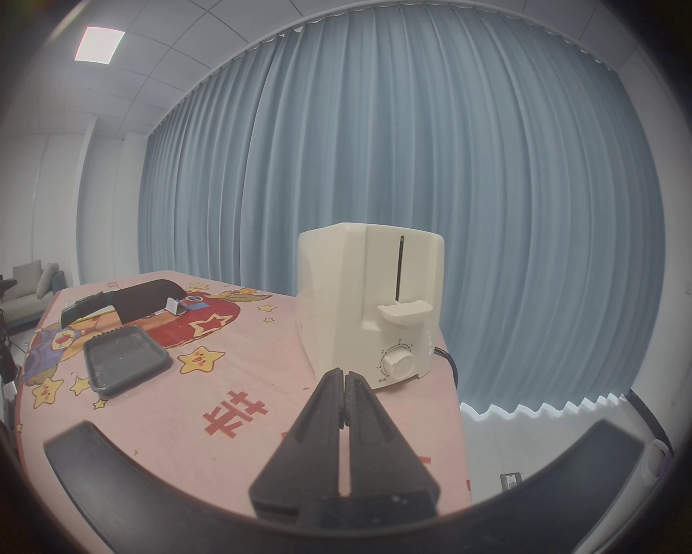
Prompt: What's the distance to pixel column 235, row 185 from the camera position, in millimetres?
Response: 1082 millimetres

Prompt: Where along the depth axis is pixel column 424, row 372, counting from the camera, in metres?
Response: 0.189 metres

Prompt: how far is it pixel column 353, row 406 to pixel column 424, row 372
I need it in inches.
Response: 6.3 inches

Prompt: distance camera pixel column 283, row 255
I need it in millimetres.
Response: 1069 millimetres

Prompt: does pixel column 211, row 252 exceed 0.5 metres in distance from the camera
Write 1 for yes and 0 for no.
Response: 1

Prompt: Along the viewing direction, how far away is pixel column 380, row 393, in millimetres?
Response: 167 millimetres

